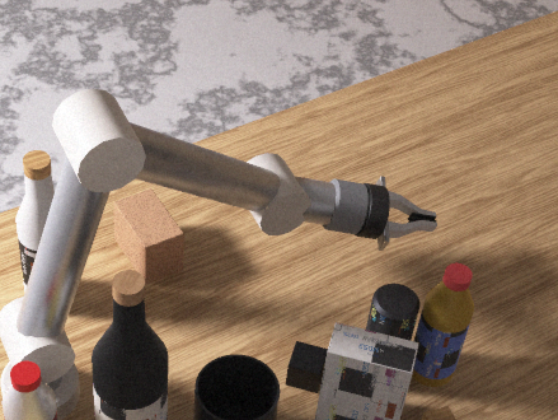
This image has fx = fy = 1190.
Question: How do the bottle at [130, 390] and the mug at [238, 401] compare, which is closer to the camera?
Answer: the bottle

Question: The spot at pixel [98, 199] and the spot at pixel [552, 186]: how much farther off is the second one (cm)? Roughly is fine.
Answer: 53cm

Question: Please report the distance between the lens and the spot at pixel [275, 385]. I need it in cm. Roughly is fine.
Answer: 128cm

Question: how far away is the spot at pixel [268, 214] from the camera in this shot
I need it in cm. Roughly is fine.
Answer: 137cm

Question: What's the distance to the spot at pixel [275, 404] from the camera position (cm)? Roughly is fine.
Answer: 126cm

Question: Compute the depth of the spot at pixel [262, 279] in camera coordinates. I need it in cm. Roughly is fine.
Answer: 151cm

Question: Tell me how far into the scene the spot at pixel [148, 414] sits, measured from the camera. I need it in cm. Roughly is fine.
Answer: 119cm

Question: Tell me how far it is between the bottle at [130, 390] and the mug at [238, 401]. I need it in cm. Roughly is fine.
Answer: 23cm

